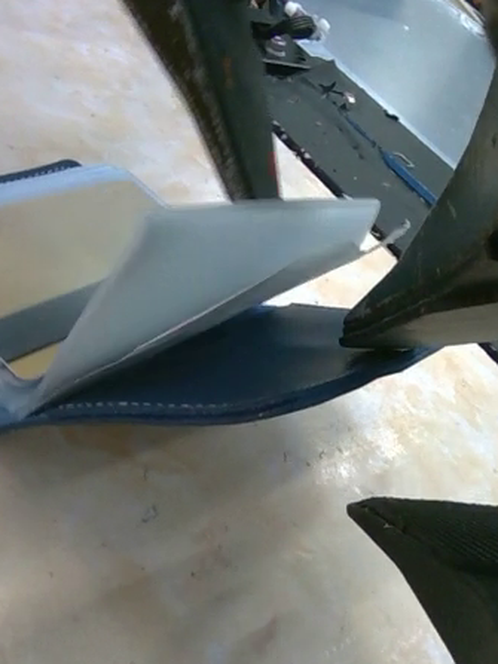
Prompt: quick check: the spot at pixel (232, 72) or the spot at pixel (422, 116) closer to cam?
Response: spot at pixel (232, 72)

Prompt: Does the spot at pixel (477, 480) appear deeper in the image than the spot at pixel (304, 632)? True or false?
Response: True

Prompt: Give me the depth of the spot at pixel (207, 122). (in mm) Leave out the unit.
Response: 147

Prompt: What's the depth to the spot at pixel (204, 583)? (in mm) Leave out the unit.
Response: 141

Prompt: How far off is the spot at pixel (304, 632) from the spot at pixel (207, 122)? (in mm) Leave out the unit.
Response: 117

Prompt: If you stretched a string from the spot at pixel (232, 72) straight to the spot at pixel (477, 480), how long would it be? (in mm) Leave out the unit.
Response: 144

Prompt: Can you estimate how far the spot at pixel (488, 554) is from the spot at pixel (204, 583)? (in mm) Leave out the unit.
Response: 81

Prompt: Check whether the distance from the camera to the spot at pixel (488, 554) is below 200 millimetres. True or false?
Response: True

